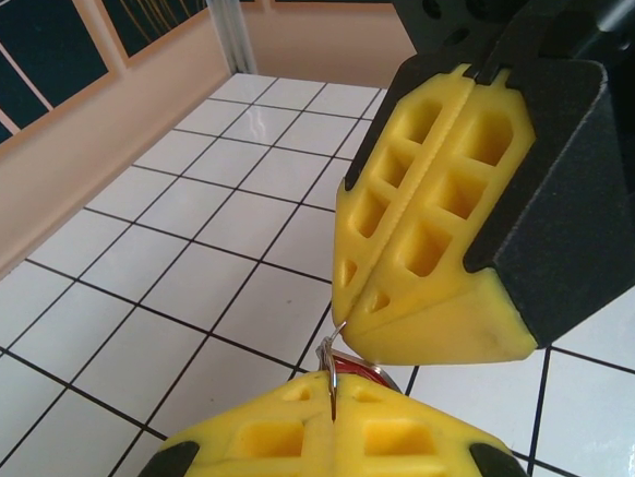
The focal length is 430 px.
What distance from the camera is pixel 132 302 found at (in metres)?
0.478

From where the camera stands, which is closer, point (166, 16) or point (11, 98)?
point (11, 98)

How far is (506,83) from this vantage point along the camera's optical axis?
3.19 inches

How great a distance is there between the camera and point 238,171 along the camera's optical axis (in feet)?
2.015

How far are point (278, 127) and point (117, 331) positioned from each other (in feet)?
1.258

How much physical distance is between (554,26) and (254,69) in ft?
2.883

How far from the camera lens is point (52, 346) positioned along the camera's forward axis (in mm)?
452

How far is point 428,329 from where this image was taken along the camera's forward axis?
88 mm

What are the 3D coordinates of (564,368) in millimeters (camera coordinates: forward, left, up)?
(357, -208, -109)

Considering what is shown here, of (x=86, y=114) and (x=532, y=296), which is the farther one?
(x=86, y=114)

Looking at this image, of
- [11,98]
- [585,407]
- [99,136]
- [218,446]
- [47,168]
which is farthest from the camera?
[99,136]

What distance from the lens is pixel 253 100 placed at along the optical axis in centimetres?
74.9

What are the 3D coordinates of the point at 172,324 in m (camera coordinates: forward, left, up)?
(0.449, 0.150, -0.089)

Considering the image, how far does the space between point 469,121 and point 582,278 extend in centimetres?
4.0

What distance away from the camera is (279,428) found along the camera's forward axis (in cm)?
7.2

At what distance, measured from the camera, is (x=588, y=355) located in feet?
1.182

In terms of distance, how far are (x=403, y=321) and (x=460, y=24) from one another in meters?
0.078
